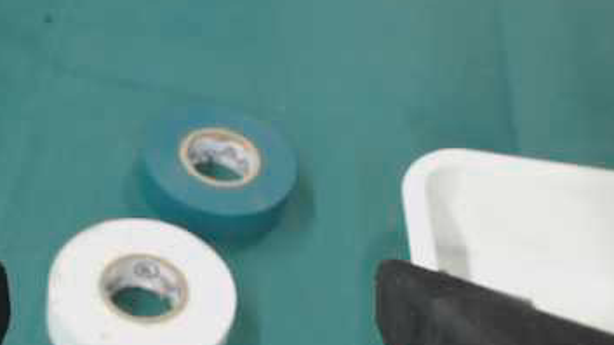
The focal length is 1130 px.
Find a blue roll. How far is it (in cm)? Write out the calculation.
Location: (218, 166)
Endpoints: (144, 143), (286, 200)
Size in pixels = sqrt((286 - 144)**2 + (200 - 143)**2) = 153 px
Actual size ~ 6.8 cm
Depth = focal length * actual size / size in pixels = 1130 * 6.8 / 153 = 50.2 cm
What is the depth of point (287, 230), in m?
0.504
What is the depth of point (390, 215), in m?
0.521
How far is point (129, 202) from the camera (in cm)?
49.8
